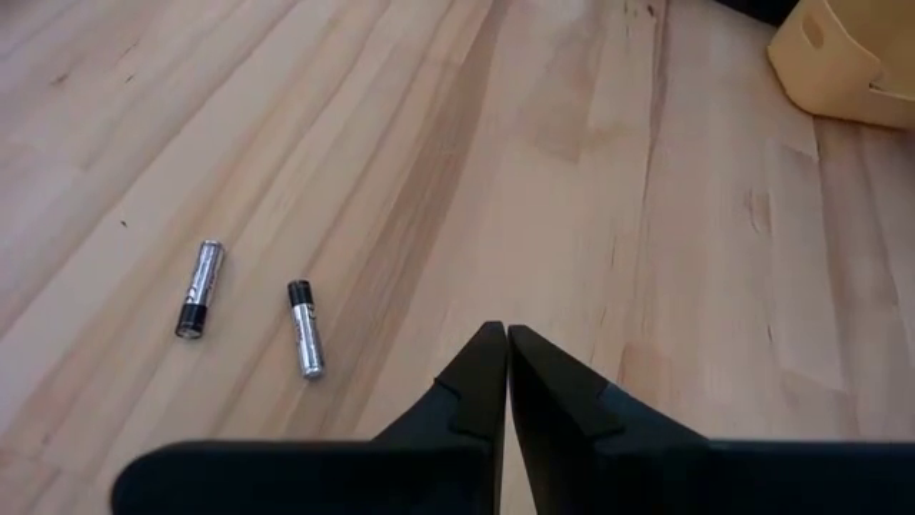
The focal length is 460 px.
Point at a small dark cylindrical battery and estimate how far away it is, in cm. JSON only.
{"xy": [192, 319], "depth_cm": 19.0}
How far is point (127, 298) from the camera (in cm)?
19.6
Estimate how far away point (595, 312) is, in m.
0.245
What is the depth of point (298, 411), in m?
0.191
